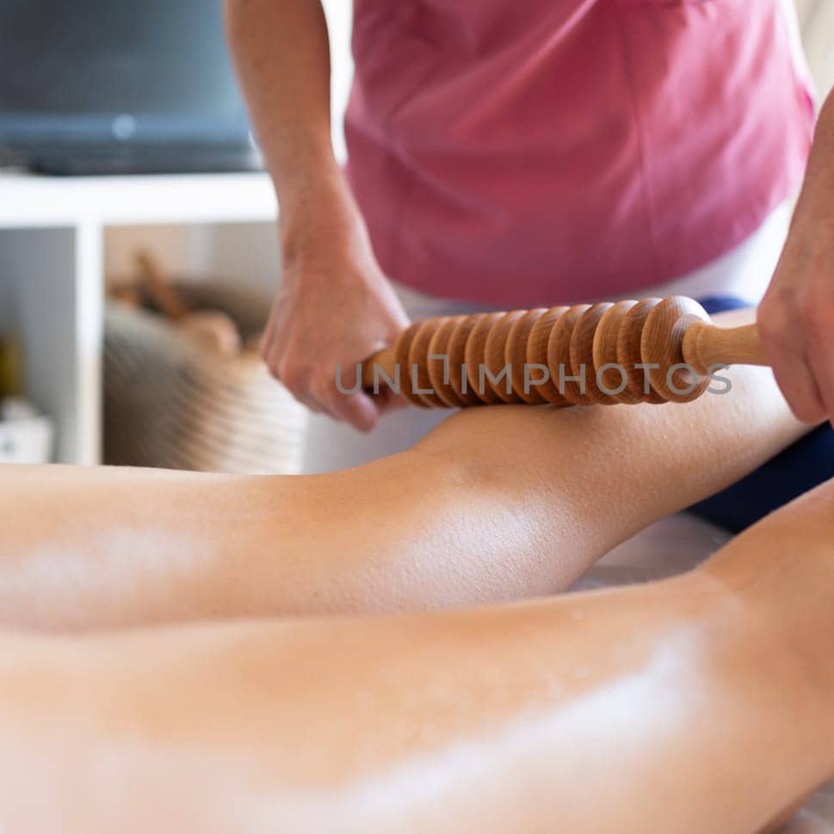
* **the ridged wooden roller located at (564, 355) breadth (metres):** 0.06
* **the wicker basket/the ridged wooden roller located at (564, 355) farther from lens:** wicker basket
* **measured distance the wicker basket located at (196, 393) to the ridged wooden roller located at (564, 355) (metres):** 1.01
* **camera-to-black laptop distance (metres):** 2.25
